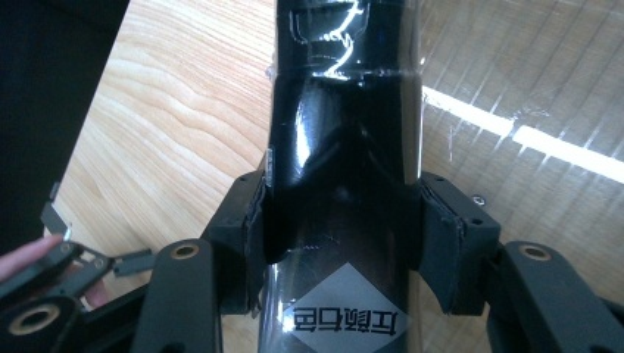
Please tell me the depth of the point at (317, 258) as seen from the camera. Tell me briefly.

The point at (317, 258) sits about 79 mm away.

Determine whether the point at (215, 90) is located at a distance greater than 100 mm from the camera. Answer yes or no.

yes

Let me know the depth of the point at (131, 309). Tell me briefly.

Its depth is about 63 mm.

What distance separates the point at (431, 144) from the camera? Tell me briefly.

Depth: 171 mm.

